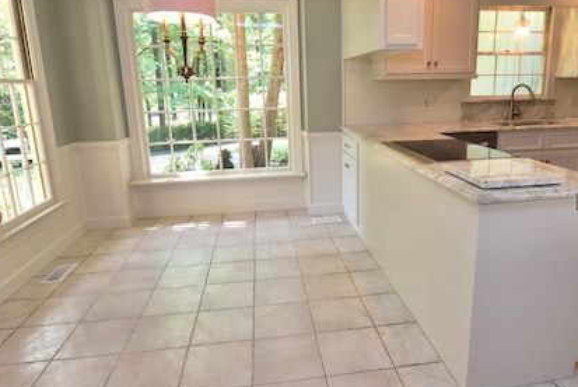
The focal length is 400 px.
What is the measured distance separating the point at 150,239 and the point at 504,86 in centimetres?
370

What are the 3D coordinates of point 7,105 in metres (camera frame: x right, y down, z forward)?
(-1.95, -0.62, 2.98)

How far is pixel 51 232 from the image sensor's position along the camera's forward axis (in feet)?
11.1

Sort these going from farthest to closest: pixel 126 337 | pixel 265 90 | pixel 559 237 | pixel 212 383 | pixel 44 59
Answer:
pixel 265 90 > pixel 44 59 > pixel 126 337 > pixel 212 383 > pixel 559 237

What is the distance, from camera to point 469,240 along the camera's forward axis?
5.08 feet

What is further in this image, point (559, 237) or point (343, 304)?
point (343, 304)

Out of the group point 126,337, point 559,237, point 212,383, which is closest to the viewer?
point 559,237

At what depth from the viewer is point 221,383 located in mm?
1880

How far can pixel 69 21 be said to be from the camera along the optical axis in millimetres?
3534

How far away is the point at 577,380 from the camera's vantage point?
172 cm

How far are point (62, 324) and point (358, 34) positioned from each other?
277 cm

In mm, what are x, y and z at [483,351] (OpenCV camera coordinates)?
(815, 654, 1649)

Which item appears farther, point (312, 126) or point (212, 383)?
point (312, 126)

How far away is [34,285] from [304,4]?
3.07 metres

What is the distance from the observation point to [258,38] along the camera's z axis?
3.97 metres

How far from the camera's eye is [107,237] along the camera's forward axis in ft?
12.4

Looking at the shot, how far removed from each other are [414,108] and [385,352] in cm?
257

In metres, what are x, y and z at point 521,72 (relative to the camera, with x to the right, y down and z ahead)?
(2.35, -1.22, 3.85)

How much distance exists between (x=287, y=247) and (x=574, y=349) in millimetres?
2067

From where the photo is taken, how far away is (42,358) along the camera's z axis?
2152 mm

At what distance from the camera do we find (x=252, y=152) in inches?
168

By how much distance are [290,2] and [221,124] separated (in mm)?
1361

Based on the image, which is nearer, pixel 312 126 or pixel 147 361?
pixel 147 361
